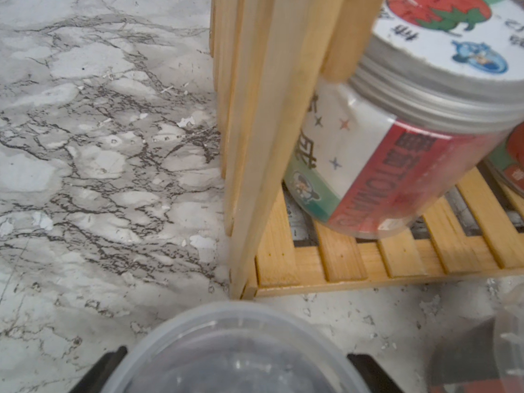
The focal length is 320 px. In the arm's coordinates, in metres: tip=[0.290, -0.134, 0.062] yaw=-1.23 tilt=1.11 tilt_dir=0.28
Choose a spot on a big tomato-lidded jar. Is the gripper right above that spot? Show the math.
Big tomato-lidded jar: pixel (462, 63)
Going straight down, the gripper lands at: (219, 389)
Offset right in the image ≈ 0.061 m
Offset up in the image ≈ 0.068 m
Image right, in the arm's axes = (cos(yaw), sin(yaw)) = (cos(-1.23), sin(-1.23)) = (0.334, -0.942)
Image up, in the arm's axes = (-sin(yaw), cos(yaw)) = (0.942, 0.334)
Move = offset right × image right + offset up × image up = 0.061 × (0.334, -0.942) + 0.068 × (0.942, 0.334) = (0.084, -0.035) m
New position = tip + move = (0.290, -0.134) + (0.084, -0.035) = (0.374, -0.169) m
Distance to move = √(0.084² + (-0.035)²) = 0.091 m
Lined up (within 0.02 m)? 0.091 ≥ 0.02, so no
